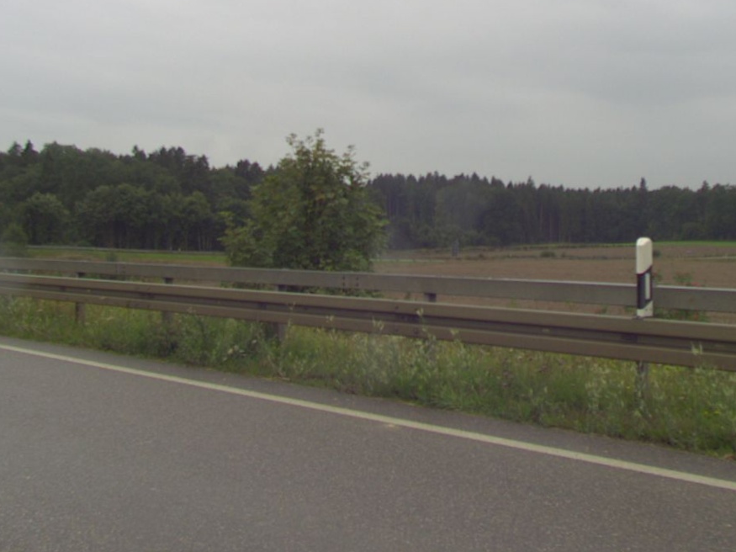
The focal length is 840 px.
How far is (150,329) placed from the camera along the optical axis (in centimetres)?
921

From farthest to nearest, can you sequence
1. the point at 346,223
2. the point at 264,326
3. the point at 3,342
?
the point at 346,223 → the point at 3,342 → the point at 264,326

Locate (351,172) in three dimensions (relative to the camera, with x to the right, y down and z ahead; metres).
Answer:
(-0.33, -1.93, 16.00)

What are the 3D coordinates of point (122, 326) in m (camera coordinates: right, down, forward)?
(-3.19, 0.62, 11.05)

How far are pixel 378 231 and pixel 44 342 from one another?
6.80 meters

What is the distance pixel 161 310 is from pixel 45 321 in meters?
3.21

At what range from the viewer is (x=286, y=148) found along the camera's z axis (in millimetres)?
15969

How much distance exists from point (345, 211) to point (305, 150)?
1351 mm

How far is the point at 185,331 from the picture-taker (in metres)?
9.29

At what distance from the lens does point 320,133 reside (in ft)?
51.1

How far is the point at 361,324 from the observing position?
765 centimetres

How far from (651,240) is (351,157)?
34.7ft

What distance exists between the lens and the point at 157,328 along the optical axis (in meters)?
10.6

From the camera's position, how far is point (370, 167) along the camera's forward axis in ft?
52.8

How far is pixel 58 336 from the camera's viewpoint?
11021 mm

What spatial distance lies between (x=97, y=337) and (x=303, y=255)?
5894 millimetres

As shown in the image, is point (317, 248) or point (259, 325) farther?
point (317, 248)

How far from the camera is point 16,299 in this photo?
12336 millimetres

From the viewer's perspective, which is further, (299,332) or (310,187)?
(310,187)

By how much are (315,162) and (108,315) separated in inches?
200

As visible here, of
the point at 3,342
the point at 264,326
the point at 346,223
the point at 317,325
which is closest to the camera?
the point at 317,325

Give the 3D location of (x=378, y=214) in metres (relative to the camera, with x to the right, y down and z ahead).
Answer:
(0.20, -1.13, 15.62)
